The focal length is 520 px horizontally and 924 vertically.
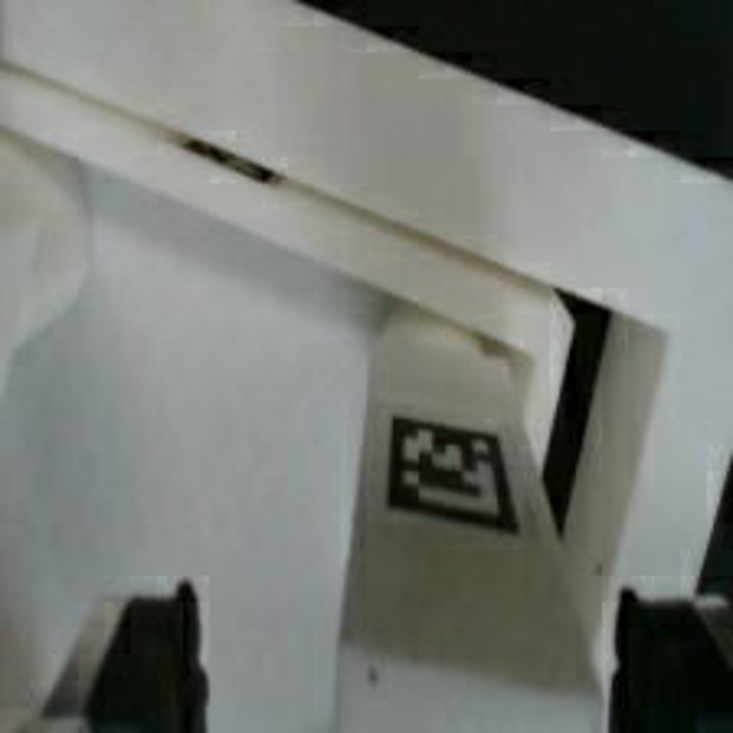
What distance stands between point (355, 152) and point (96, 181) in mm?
79

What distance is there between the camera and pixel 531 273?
11.6 cm

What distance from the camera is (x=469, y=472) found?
8.9 cm

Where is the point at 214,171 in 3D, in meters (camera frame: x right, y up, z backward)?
(-0.035, 0.024, -0.116)

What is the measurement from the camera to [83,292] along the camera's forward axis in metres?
0.15

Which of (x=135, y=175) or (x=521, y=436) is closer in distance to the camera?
(x=521, y=436)

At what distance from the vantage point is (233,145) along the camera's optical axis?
115 mm

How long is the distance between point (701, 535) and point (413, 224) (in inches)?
3.25

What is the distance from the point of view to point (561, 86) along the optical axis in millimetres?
136

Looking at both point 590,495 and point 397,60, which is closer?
point 397,60

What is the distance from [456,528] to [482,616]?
0.01 meters

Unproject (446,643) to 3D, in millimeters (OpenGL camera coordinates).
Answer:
(9, -19, -63)

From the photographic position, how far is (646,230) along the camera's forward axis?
0.373 ft

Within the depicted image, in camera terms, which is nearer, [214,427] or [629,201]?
[629,201]

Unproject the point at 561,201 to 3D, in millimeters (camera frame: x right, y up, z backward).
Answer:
(41, 20, -113)

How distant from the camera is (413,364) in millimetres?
116

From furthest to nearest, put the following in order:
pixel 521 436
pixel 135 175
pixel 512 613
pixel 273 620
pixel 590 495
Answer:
pixel 273 620 → pixel 590 495 → pixel 135 175 → pixel 521 436 → pixel 512 613

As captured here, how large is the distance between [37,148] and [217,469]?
0.222 feet

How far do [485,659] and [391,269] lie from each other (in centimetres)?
6.5

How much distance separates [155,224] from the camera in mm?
146

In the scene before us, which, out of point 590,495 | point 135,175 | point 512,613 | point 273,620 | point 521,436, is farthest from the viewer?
point 273,620

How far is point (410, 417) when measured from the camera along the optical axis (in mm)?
99

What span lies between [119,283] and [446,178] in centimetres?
9.7
